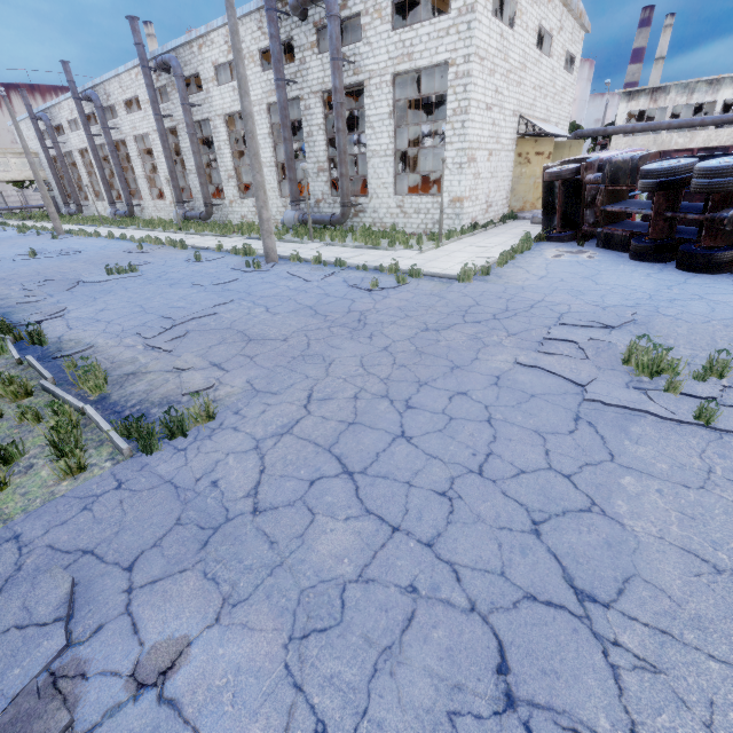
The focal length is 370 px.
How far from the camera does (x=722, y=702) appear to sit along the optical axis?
2.09 metres

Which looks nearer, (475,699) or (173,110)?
(475,699)

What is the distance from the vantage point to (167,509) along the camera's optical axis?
3551 mm

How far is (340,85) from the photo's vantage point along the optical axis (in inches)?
690

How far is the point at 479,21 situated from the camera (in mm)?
14461

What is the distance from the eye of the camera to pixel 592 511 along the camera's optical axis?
3.29m

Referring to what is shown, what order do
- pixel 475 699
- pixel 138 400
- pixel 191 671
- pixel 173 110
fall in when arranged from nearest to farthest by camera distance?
pixel 475 699
pixel 191 671
pixel 138 400
pixel 173 110

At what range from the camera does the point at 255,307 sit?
916 cm

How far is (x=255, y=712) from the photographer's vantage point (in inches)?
84.7

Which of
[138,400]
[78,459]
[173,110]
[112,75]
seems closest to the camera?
[78,459]

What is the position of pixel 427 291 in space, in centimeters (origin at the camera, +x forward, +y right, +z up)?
(967, 162, 198)

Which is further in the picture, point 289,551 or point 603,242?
point 603,242

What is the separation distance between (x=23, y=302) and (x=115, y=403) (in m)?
8.21

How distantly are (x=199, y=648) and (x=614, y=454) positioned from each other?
416 centimetres

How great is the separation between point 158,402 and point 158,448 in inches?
48.6

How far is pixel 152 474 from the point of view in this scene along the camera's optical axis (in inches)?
157

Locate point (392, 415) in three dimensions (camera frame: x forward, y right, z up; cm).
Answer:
(476, 33, -63)

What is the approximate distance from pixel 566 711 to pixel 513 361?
178 inches

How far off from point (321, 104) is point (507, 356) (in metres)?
20.1

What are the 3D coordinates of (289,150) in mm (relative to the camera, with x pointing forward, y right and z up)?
(20812, -4390, 12260)

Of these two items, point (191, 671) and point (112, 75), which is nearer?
point (191, 671)

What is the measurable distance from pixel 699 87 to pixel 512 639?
5788 cm

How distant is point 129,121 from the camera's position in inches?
1233
